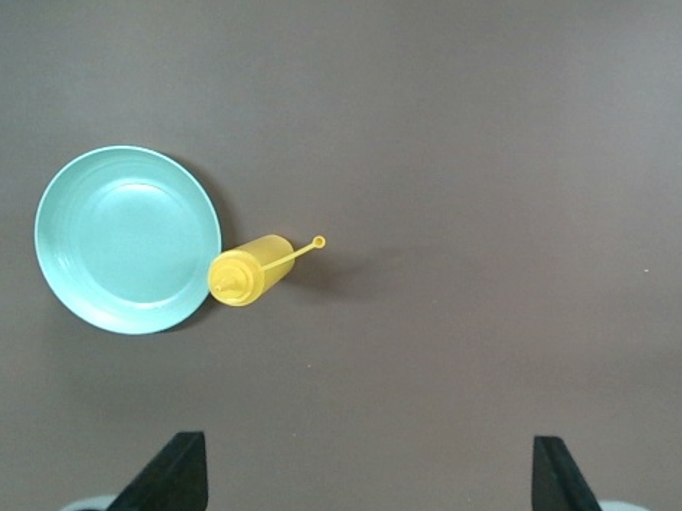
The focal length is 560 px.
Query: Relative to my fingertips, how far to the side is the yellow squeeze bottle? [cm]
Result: 11.8 to the left
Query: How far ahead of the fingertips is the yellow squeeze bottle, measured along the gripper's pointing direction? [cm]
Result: 29.5
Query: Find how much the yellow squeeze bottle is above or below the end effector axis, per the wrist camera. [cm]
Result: 0.5 up
